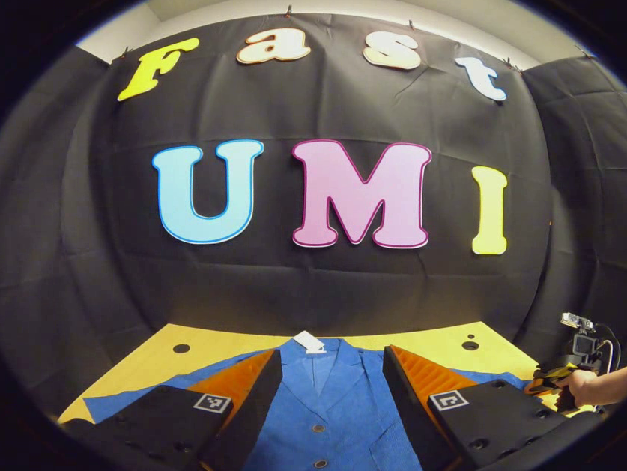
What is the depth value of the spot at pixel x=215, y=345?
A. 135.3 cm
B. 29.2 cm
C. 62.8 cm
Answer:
C.
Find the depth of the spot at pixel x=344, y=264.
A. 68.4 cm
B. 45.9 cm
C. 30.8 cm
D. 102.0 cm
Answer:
A.
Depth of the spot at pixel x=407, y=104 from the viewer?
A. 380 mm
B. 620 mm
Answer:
B.
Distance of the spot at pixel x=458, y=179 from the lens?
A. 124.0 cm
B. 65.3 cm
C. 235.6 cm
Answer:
B.
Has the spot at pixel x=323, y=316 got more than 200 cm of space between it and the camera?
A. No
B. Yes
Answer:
A.
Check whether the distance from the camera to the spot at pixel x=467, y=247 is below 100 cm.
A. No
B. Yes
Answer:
B.
